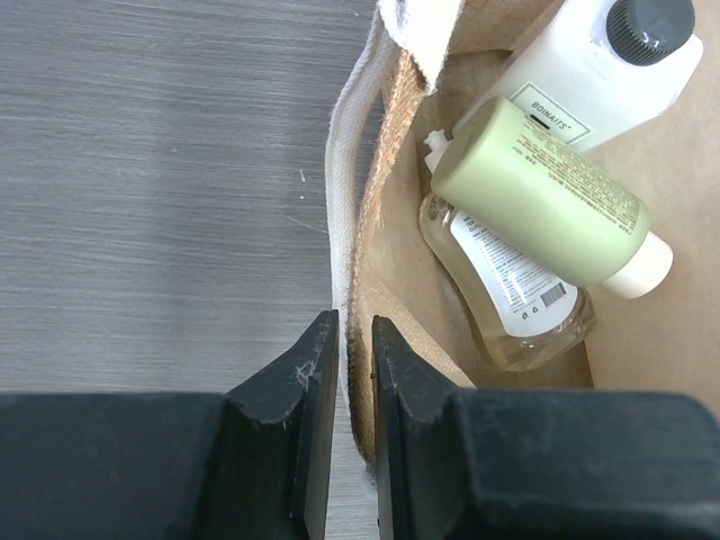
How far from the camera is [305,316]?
34.9 centimetres

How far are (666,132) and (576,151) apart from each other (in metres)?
0.060

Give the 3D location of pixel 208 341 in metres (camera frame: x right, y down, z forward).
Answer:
(-0.116, 0.054, 0.340)

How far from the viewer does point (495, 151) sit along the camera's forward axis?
244mm

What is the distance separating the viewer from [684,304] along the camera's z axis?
0.281 metres

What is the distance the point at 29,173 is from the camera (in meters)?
0.329

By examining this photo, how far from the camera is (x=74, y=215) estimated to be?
1.088ft

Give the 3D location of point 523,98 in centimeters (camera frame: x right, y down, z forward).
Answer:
(9.8, -10.4, 26.2)

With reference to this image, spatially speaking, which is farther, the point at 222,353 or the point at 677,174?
the point at 222,353

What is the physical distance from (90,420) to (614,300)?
0.368m

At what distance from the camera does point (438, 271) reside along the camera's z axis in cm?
35.4

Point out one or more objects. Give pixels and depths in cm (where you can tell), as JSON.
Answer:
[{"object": "amber clear bottle", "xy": [506, 287]}, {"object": "white rectangular bottle", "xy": [585, 79], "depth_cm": 22.5}, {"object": "olive-green round bottle", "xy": [540, 191], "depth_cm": 25.1}]

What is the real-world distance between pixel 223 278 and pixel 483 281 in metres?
0.196

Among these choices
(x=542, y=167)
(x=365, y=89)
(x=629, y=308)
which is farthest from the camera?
(x=629, y=308)

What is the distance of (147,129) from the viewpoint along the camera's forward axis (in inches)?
13.39

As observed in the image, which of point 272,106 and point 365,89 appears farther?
point 272,106

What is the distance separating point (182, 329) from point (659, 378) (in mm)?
342

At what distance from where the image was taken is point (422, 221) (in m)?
0.337
